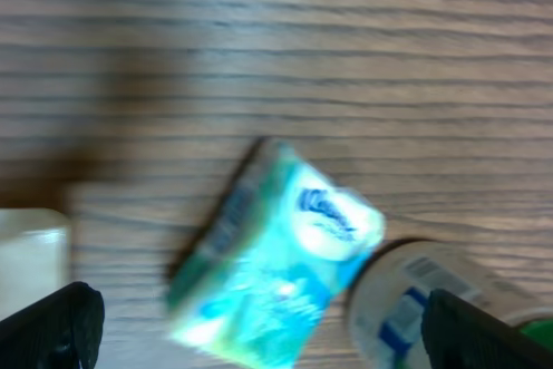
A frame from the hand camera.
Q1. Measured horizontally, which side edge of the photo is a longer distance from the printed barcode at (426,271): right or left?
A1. Left

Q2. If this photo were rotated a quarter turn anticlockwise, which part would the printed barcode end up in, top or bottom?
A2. Top

